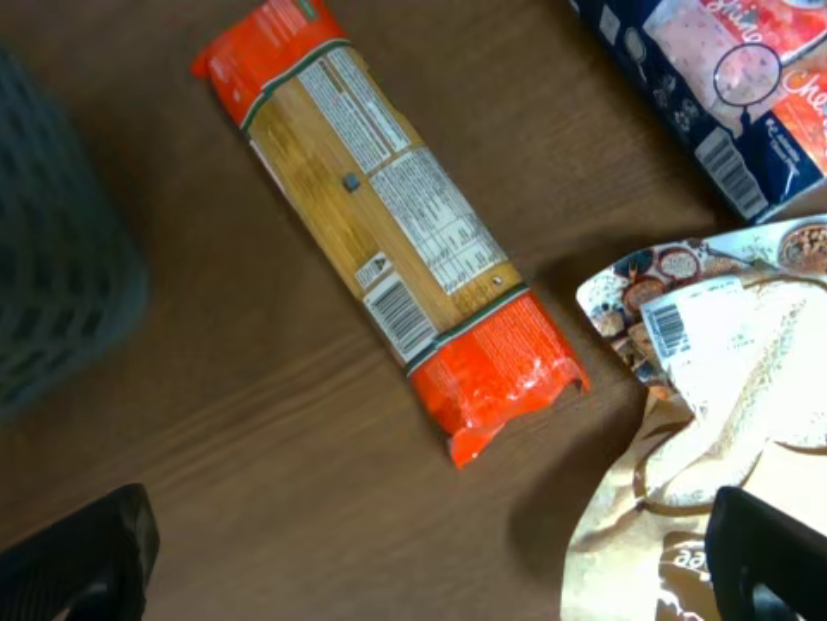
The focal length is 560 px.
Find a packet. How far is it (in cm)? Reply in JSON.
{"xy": [481, 351], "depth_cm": 29.4}
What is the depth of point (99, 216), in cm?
34.6
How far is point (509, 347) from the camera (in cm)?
29.3
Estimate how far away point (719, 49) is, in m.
0.25
